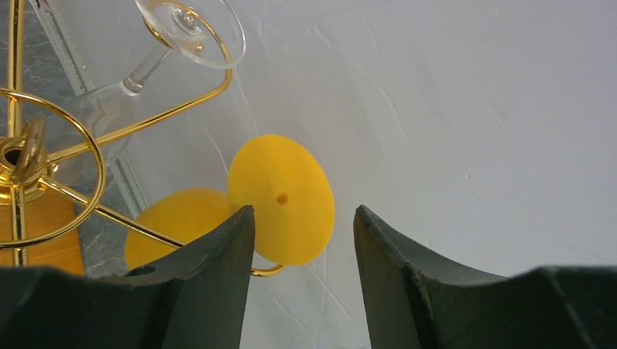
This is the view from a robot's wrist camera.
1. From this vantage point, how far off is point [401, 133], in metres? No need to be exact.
0.26 m
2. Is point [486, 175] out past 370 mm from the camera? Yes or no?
no
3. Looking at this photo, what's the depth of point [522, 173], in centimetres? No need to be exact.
22 cm
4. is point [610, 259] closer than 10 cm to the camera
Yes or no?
no
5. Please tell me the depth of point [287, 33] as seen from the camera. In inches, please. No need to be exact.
11 in
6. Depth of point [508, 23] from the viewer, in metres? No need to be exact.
0.20 m
